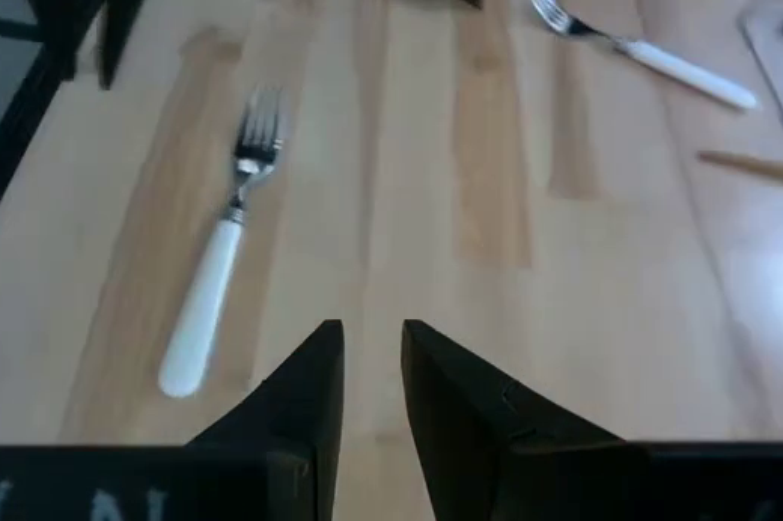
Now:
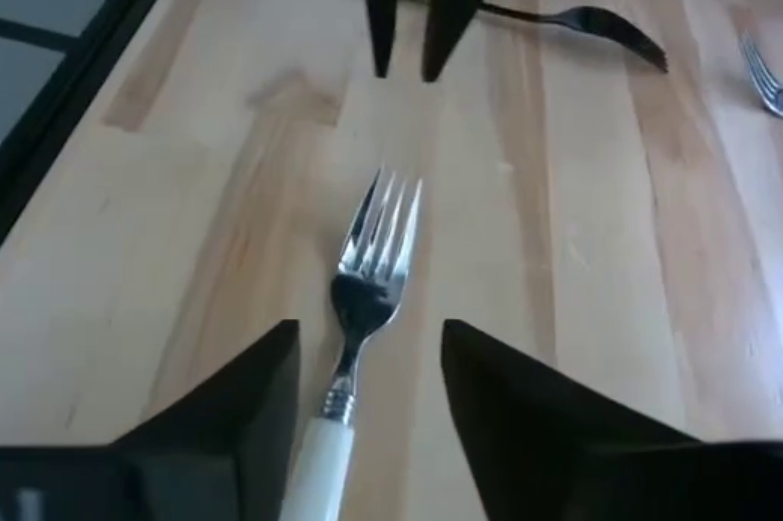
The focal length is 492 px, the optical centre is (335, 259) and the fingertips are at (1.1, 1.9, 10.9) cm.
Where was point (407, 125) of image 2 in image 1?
[288, 56]
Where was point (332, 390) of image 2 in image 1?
[229, 208]
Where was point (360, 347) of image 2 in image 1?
[248, 186]
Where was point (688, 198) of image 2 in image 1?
[482, 93]
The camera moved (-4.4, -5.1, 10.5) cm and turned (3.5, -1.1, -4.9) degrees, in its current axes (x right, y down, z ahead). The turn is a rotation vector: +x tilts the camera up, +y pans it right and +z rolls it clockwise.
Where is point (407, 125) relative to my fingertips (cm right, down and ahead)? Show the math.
Match in image 1: (288, 56)
Lens distortion: small
With the camera's turn undone = (288, 56) rotated by (-3.5, 1.1, 4.9) degrees = (314, 88)
Shift in x = 314 − 407 = -93 px
Pixels from centre = 314 − 335 = -21 px
Depth = (focal length × move right − pixels from centre × move ahead) / shift = (492 × (-4.4) − (-21) × 10.5) / (-93) = (-2164.8 − (-220.5)) / (-93) = -1944.3 / (-93) = 20.9 cm
Right of the camera = (x − centre x) × depth / focal length = (407 − 335) × 20.9 / 492 = 3.1 cm
Down from the camera = (y − centre y) × depth / focal length = (125 − 259) × 20.9 / 492 = -5.7 cm
Offset = (right, down, depth) − fingertips = (3.1, -5.7, 20.9) − (1.1, 1.9, 10.9) = (2.0, -7.6, 10.0) cm
Would closing now pinch that exact spot? no
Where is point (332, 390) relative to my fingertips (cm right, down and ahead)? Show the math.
Match in image 1: (229, 208)
Lens distortion: small
With the camera's turn undone = (229, 208) rotated by (-3.5, 1.1, 4.9) degrees = (243, 230)
Shift in y = 230 − 390 = -160 px
Pixels from centre = 230 − 259 = -29 px
Depth = (focal length × move down − pixels from centre × move ahead) / shift = (492 × (-5.1) − (-29) × 10.5) / (-160) = (-2509.2 − (-304.5)) / (-160) = -2204.7 / (-160) = 13.8 cm
Right of the camera = (x − centre x) × depth / focal length = (332 − 335) × 13.8 / 492 = -0.1 cm
Down from the camera = (y − centre y) × depth / focal length = (390 − 259) × 13.8 / 492 = 3.7 cm
Offset = (right, down, depth) − fingertips = (-0.1, 3.7, 13.8) − (1.1, 1.9, 10.9) = (-1.2, 1.8, 2.9) cm
Would closing now pinch that exact spot? no
